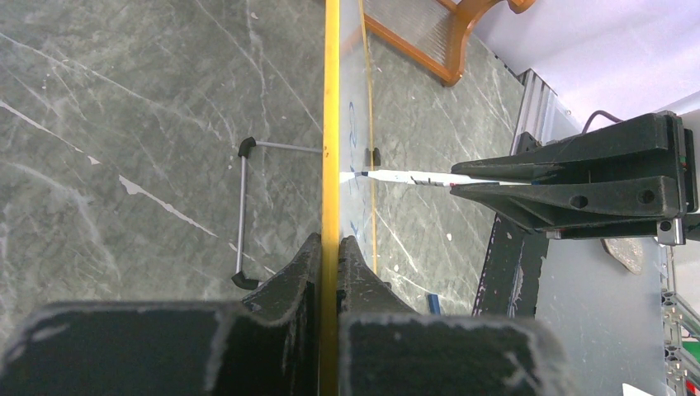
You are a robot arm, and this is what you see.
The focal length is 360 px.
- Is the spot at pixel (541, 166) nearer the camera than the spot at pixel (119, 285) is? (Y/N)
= Y
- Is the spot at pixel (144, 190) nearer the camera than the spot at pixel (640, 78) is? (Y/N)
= Y
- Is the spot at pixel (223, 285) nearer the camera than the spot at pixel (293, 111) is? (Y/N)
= Y
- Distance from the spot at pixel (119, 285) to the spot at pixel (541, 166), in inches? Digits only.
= 13.3
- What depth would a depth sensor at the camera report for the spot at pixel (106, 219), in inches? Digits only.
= 11.8
